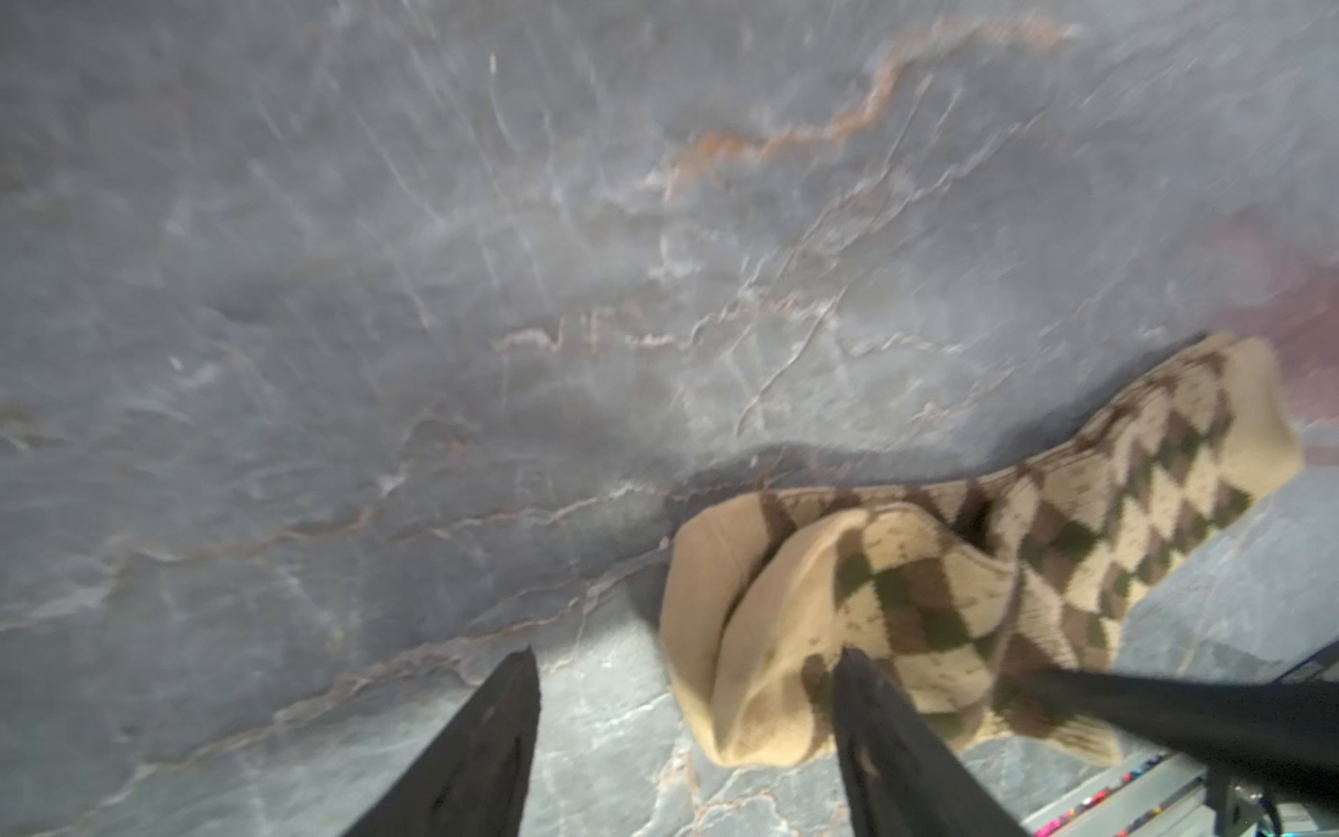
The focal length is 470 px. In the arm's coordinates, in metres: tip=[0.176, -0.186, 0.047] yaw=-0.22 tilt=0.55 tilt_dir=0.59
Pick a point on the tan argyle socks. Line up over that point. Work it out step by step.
Tan argyle socks: pixel (943, 580)
Going straight down, the gripper lands at: (623, 600)
Error right in the picture: about 0.087 m
Error up in the picture: about 0.002 m
Picture right, in the arm's axes = (cos(yaw), sin(yaw)) = (cos(-0.22), sin(-0.22)) = (0.976, -0.218)
Picture up, in the arm's axes = (-sin(yaw), cos(yaw)) = (0.218, 0.976)
Move = error right * picture right + error up * picture up = 0.087 * (0.976, -0.218) + 0.002 * (0.218, 0.976) = (0.085, -0.017) m
New position = tip + move = (0.176, -0.186) + (0.085, -0.017) = (0.261, -0.203) m
Length of the move = sqrt(0.085^2 + (-0.017)^2) = 0.087 m
Already lined up (within 0.02 m)? 0.087 >= 0.02, so no
